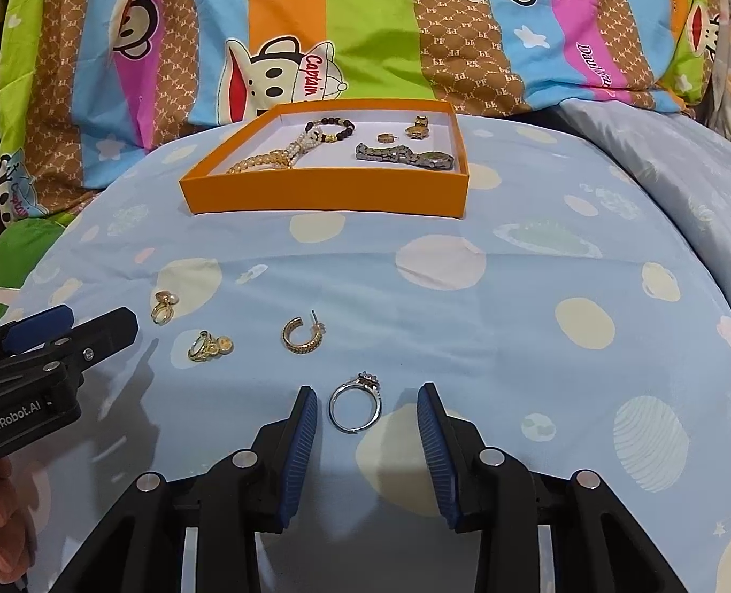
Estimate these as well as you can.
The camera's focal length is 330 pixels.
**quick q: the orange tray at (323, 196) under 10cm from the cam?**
no

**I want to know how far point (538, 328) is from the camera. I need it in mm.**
141

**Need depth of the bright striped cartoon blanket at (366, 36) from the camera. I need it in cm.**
40.8

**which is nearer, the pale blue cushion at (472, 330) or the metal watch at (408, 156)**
pale blue cushion

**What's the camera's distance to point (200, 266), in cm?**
19.1

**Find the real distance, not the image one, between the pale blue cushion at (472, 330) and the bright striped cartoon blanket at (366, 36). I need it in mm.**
506

